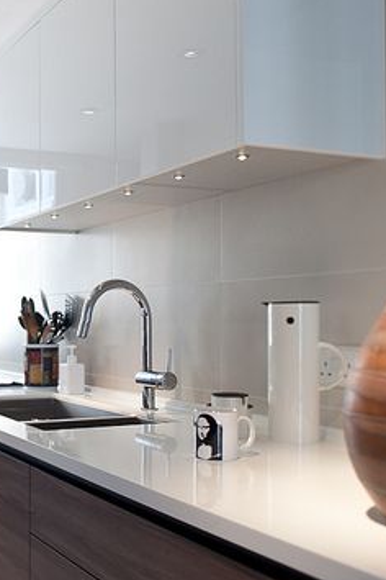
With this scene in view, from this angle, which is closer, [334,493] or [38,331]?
[334,493]

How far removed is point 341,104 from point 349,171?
0.62ft

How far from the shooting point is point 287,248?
230 cm

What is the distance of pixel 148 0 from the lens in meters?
2.23

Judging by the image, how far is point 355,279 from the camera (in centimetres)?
207

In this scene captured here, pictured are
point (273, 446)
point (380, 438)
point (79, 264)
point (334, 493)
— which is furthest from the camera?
point (79, 264)

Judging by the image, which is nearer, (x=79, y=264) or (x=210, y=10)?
(x=210, y=10)

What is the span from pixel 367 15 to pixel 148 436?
3.41ft

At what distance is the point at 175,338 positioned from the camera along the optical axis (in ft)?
9.22

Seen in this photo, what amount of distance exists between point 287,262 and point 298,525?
1.20 metres

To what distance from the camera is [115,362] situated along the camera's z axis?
3254 mm

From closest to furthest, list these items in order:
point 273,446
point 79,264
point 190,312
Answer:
point 273,446 → point 190,312 → point 79,264

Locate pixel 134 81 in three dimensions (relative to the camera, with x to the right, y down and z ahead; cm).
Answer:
(-15, -53, 230)

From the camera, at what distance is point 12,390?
3.25m

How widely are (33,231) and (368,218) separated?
1824 millimetres

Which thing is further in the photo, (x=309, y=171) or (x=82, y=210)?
(x=82, y=210)

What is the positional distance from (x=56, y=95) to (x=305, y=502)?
6.11ft

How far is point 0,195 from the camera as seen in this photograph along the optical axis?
3354 millimetres

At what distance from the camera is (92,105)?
8.41 feet

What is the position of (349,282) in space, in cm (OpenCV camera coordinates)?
(36, -2, 209)

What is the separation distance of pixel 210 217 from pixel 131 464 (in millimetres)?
1172

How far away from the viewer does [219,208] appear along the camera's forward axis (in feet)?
8.51

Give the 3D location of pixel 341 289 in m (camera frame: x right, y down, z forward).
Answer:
(0.34, 0.00, 2.11)
